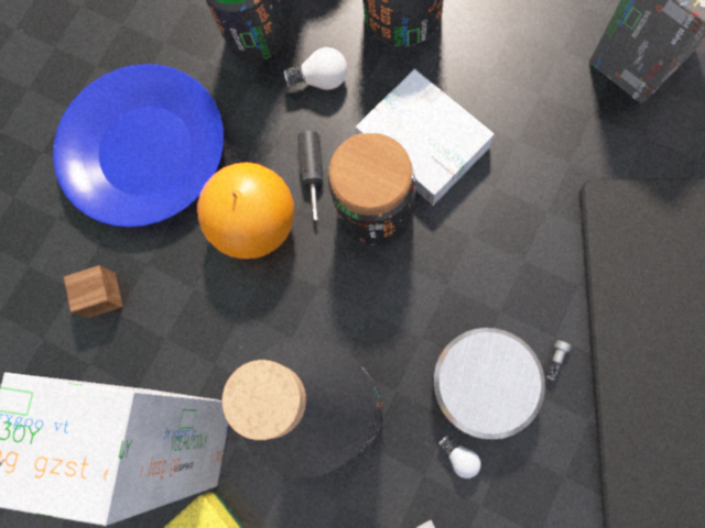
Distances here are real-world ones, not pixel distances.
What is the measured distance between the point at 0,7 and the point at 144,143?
0.223 metres

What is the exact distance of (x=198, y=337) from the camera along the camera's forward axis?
1.867 feet

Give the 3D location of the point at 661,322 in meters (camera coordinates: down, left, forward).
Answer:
(0.047, -0.248, 0.531)

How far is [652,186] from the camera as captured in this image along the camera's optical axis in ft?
1.827

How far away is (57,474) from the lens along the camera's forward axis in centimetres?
34.4

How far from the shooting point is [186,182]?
0.592m

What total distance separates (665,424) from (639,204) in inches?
7.07

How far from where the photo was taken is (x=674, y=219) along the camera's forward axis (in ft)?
1.801

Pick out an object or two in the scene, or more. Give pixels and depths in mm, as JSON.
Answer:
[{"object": "plate", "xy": [138, 145], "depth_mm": 611}, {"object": "box", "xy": [104, 448], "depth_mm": 346}, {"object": "jar", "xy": [372, 188], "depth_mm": 485}]

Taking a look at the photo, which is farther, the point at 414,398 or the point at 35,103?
the point at 35,103

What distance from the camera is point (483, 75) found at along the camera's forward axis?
60.5cm

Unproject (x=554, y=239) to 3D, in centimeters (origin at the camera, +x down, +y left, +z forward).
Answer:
(-2.1, -17.3, 56.5)

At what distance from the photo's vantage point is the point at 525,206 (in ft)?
1.882

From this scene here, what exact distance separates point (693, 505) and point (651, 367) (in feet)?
0.344

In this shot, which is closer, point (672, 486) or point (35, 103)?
point (672, 486)

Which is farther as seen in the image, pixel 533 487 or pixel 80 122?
pixel 80 122

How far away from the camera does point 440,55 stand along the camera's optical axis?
24.13 inches

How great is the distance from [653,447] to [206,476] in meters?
0.345
